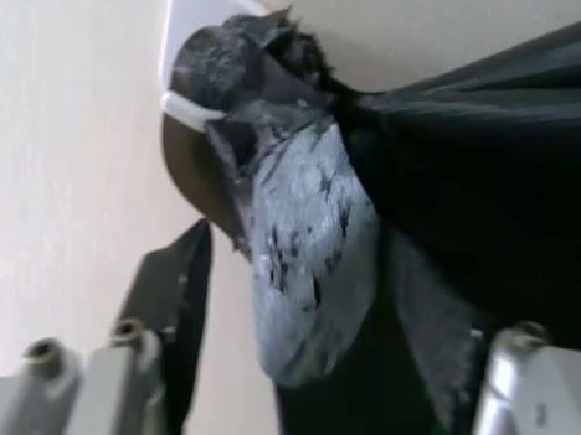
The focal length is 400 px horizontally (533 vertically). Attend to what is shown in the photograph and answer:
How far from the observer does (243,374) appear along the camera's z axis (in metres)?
0.265

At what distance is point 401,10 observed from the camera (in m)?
0.150

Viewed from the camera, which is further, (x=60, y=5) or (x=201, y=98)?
(x=60, y=5)

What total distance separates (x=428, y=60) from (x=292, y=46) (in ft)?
0.172

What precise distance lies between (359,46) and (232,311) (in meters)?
0.141

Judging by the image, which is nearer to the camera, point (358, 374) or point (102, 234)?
point (358, 374)

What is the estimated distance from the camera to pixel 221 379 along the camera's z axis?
278 mm

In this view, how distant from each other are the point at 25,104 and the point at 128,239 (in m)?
0.095

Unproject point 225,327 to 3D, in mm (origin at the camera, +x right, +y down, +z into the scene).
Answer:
(-42, 53, 254)

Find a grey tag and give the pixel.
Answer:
[307,264]

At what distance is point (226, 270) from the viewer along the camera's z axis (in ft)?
0.768

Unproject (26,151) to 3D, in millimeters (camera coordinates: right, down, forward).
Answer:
(-187, -35, 271)

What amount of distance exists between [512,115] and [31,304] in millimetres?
394

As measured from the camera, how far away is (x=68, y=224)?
0.930ft

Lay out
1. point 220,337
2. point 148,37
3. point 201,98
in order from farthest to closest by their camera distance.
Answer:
point 220,337 → point 148,37 → point 201,98

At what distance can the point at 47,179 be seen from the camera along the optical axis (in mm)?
273

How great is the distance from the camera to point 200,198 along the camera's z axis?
15.1 centimetres

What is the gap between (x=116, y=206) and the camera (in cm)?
25.4
